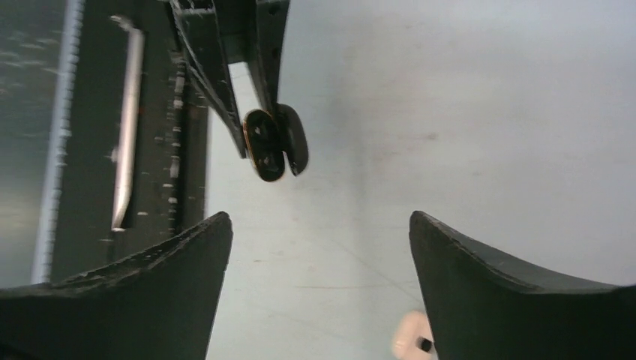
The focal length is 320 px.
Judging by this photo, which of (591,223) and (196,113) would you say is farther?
(591,223)

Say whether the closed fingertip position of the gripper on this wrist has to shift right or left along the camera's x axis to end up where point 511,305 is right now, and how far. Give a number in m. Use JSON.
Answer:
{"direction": "right", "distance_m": 0.042}

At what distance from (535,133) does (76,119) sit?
0.55 m

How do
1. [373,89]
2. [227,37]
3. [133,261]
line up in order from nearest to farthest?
[133,261] < [227,37] < [373,89]

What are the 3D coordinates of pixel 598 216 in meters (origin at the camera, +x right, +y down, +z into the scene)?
(0.349, 0.045, 0.402)

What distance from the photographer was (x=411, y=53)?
414 mm

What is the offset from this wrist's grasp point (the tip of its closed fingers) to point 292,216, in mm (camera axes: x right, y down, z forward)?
(-31, 22, 212)

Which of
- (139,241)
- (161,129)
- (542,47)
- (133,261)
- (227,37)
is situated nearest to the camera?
(133,261)

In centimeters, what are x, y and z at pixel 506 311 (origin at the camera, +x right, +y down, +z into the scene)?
(4.1, 2.9, 7.1)

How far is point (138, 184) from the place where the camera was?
0.35 meters

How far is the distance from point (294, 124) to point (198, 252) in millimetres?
133

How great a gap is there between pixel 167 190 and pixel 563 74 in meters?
0.53

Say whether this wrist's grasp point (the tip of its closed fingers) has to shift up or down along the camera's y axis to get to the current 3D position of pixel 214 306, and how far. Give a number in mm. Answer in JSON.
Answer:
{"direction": "down", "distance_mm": 31}

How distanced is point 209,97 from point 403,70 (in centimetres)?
25.6

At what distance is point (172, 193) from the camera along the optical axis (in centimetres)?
35.0

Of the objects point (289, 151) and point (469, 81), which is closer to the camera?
point (289, 151)

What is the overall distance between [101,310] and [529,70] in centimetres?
51.8

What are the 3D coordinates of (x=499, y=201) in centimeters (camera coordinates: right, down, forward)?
(21.7, 2.5, 39.1)

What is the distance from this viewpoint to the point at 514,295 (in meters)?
0.07

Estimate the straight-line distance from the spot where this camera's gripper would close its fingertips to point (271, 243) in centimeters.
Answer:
21.7

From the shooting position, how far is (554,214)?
396 mm

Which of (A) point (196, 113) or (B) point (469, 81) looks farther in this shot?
(B) point (469, 81)

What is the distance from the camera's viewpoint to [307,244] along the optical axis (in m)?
0.36

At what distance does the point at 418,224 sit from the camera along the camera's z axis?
138 millimetres

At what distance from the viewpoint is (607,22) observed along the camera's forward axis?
1.498ft

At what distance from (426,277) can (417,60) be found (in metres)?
0.35

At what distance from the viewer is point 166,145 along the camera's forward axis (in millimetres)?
359
